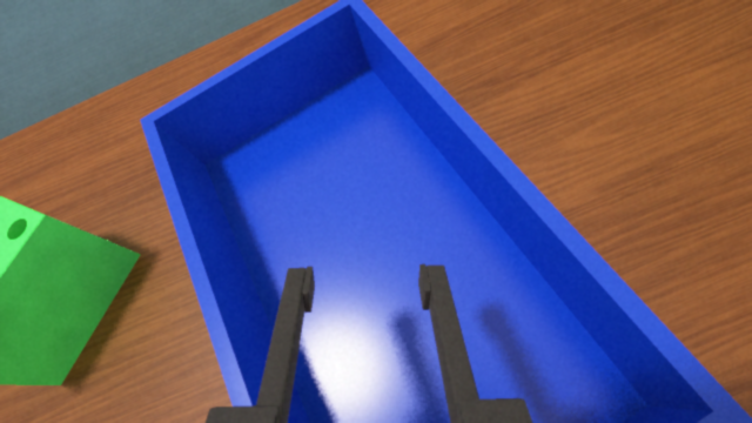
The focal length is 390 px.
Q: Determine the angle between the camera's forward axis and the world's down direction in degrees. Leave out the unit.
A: 27
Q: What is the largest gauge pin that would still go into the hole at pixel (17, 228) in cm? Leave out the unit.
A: 1.3
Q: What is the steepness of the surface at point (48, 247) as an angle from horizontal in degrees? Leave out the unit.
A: 90
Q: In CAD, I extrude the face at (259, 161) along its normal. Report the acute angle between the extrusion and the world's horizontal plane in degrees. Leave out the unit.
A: 90
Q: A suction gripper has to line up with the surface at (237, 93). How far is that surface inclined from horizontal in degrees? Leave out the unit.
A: 90
